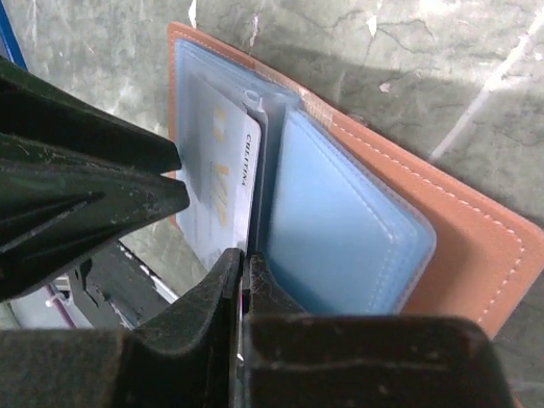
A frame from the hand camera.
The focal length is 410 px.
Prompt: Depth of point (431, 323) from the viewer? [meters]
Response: 0.034

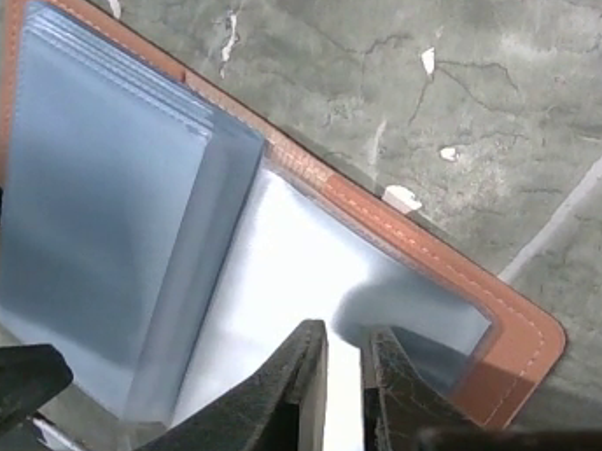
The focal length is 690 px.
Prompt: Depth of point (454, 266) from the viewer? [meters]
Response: 0.136

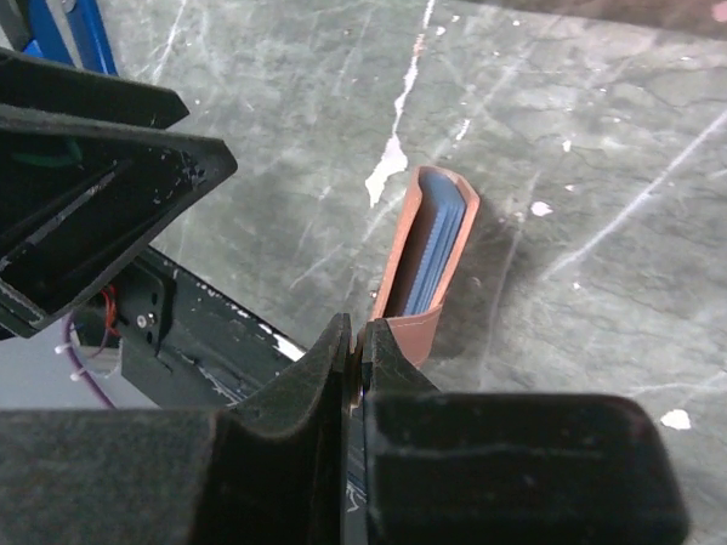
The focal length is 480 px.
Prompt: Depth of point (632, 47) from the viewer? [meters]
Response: 0.181

